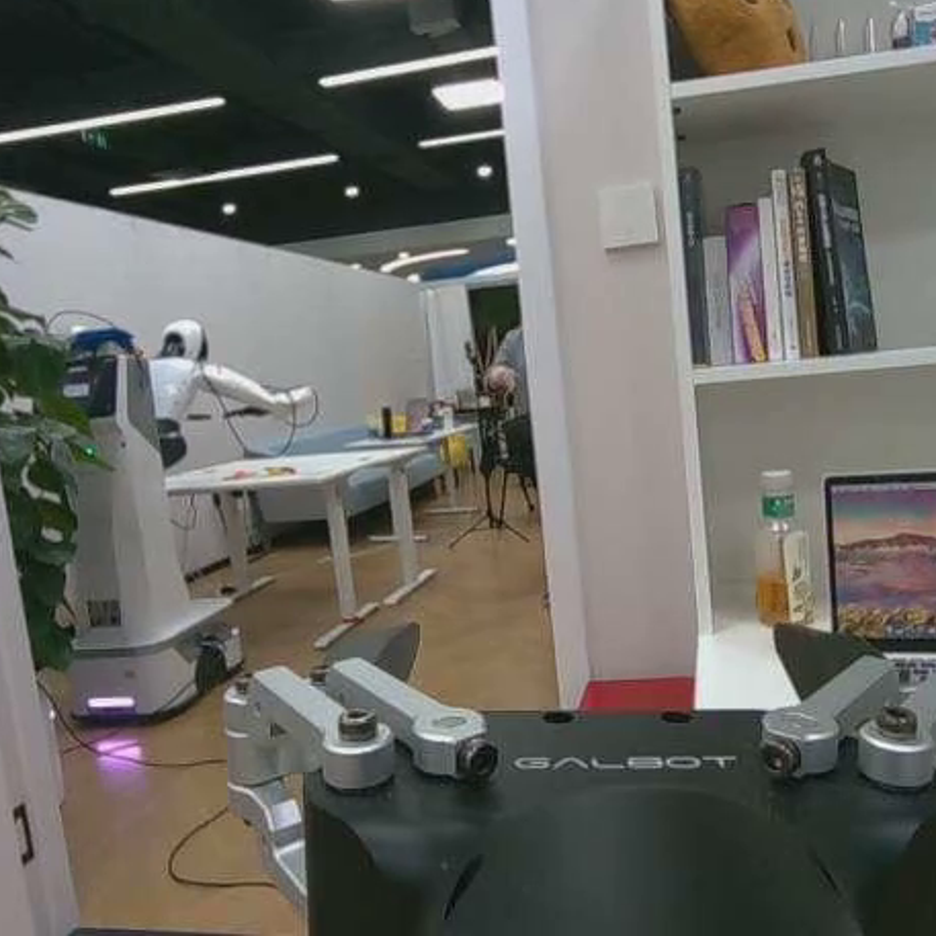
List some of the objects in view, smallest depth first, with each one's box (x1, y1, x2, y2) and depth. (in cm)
book: [789, 168, 819, 358]; 98.2 cm
book: [801, 150, 848, 354]; 100.3 cm
book: [772, 170, 803, 360]; 100.5 cm
book: [678, 168, 711, 365]; 101.2 cm
plastic bottle: [756, 471, 813, 627]; 101.8 cm
book: [756, 197, 786, 360]; 101.9 cm
book: [725, 205, 768, 365]; 103.6 cm
book: [803, 150, 877, 352]; 104.4 cm
book: [703, 236, 733, 367]; 105.8 cm
white robot: [66, 320, 315, 719]; 273.2 cm
white table: [166, 444, 436, 649]; 338.0 cm
blue sofa: [248, 426, 444, 526]; 564.1 cm

